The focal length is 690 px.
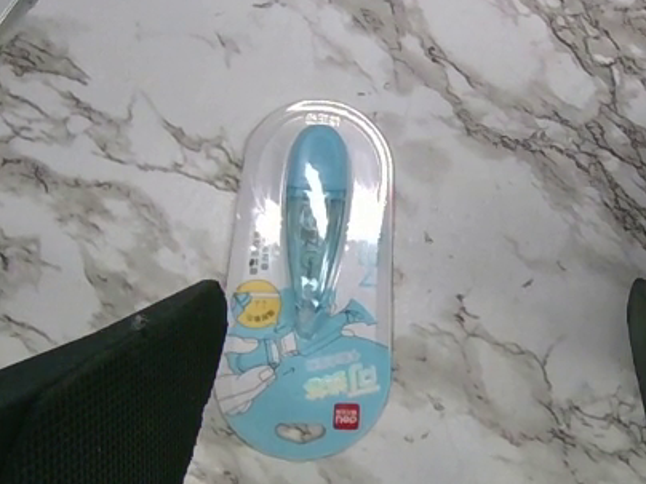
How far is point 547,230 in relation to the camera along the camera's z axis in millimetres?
342

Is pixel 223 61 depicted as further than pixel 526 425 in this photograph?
Yes

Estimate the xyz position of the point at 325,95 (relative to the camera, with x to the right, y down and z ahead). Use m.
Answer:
(0.002, -0.074, 0.351)

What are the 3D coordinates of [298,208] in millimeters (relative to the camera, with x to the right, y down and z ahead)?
(-10, -16, 330)

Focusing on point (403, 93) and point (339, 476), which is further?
point (403, 93)

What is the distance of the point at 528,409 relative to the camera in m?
0.33

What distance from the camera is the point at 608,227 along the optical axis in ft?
1.12

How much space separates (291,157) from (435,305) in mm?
99

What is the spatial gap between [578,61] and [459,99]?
0.07 metres

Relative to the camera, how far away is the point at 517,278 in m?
0.34

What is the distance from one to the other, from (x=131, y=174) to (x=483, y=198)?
0.554 ft

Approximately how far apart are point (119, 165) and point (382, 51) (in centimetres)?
13.8

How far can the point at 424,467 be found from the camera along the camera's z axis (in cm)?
32.9

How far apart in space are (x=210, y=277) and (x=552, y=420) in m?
0.18

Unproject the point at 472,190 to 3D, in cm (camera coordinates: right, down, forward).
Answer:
(7.6, -2.6, 34.5)

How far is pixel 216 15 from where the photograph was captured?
0.35 m

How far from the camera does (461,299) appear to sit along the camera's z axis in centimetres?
33.8

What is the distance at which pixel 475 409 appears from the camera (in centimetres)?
33.2

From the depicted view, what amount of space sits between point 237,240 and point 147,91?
84 mm

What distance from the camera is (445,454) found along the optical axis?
33.0 centimetres
